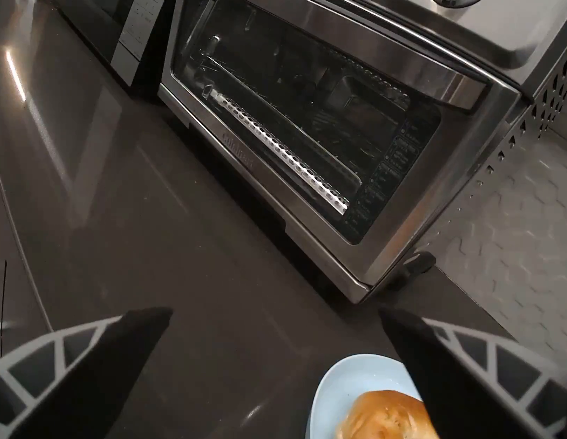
Q1. Between the surface at (504, 96) and the surface at (141, 83), which is further from where the shot was taken?
A1. The surface at (141, 83).

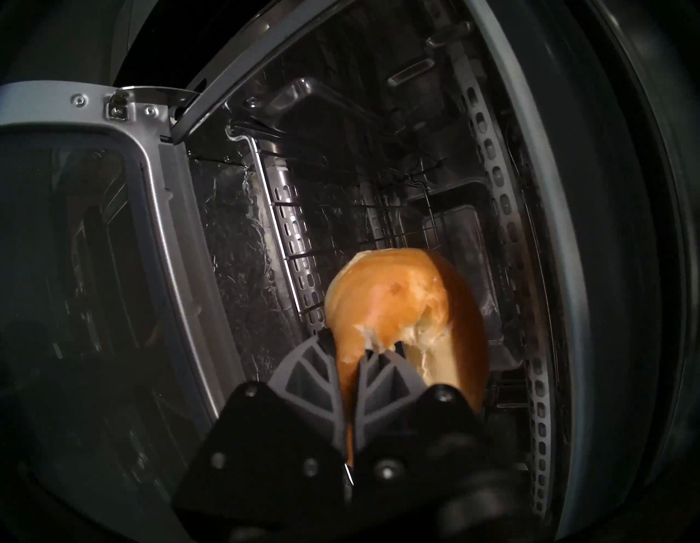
Q2. Between the rack located at (397, 211) and the surface at (547, 173), which is further from where the shot was taken?
A2. The rack located at (397, 211).

